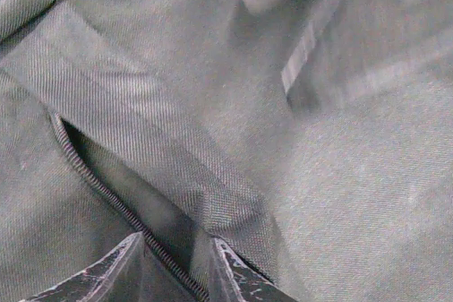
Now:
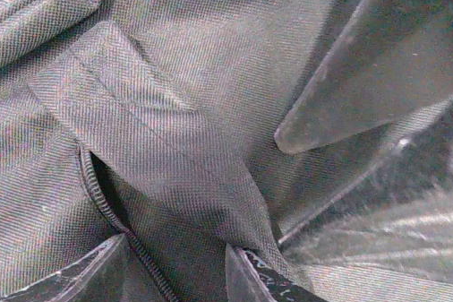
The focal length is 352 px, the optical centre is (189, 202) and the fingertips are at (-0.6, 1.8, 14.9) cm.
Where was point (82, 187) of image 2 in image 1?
[57, 150]
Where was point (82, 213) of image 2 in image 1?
[60, 174]
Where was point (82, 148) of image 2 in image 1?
[52, 114]
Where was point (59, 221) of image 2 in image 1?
[40, 183]
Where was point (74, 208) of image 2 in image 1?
[52, 169]
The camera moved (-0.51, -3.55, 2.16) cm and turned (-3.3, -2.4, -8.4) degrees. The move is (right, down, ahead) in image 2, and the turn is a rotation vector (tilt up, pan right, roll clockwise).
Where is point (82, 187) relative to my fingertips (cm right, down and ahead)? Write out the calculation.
Match in image 1: (57, 150)
Lens distortion: small
With the camera's turn undone = (57, 150) rotated by (3.3, 2.4, 8.4) degrees = (82, 112)
Parallax in y = 112 - 187 = -75 px
Pixels from centre = 112 - 202 = -90 px
Depth = (focal length * move down - pixels from centre * move ahead) / parallax = (352 * (-3.55) - (-90) * 2.16) / (-75) = (-1249.6 - (-194.4)) / (-75) = -1055.2 / (-75) = 14.1 cm
Right of the camera = (x - centre x) * depth / focal length = (82 - 189) * 14.1 / 352 = -4.3 cm
Down from the camera = (y - centre y) * depth / focal length = (187 - 202) * 14.1 / 352 = -0.6 cm
From the fingertips = (right, down, depth) - fingertips = (-4.3, -0.6, 14.1) - (-0.6, 1.8, 14.9) = (-3.7, -2.4, -0.8) cm
Between the fingers? no
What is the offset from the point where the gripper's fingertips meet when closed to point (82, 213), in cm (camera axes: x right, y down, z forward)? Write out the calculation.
Match in image 1: (60, 174)
Lens distortion: small
With the camera's turn undone = (60, 174) rotated by (3.3, 2.4, 8.4) degrees = (82, 137)
Parallax in y = 137 - 213 = -76 px
Pixels from centre = 137 - 202 = -65 px
Depth = (focal length * move down - pixels from centre * move ahead) / parallax = (352 * (-3.55) - (-65) * 2.16) / (-76) = (-1249.6 - (-140.4)) / (-76) = -1109.2 / (-76) = 14.6 cm
Right of the camera = (x - centre x) * depth / focal length = (82 - 189) * 14.6 / 352 = -4.4 cm
Down from the camera = (y - centre y) * depth / focal length = (213 - 202) * 14.6 / 352 = 0.5 cm
From the fingertips = (right, down, depth) - fingertips = (-4.4, 0.5, 14.6) - (-0.6, 1.8, 14.9) = (-3.8, -1.3, -0.3) cm
Between the fingers? maybe
